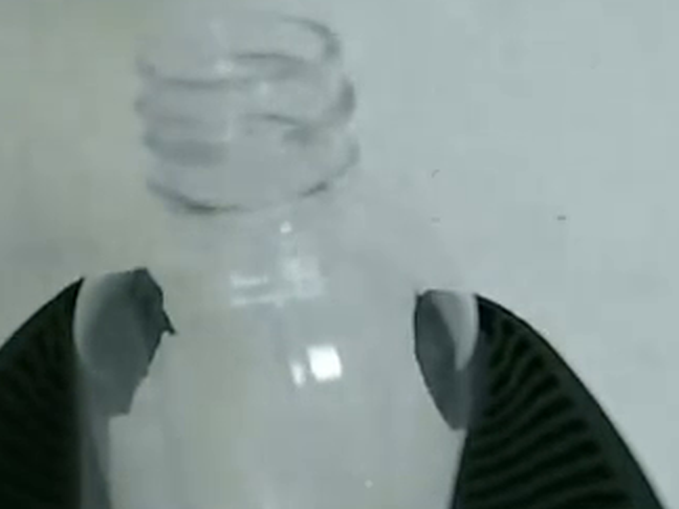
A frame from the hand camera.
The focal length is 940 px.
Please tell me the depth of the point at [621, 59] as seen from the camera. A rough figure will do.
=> 0.18 meters
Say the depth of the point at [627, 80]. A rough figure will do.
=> 0.19 meters
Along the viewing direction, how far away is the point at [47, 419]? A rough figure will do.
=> 0.10 meters
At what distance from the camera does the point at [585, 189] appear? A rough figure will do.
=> 0.20 meters
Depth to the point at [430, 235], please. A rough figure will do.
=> 0.20 meters
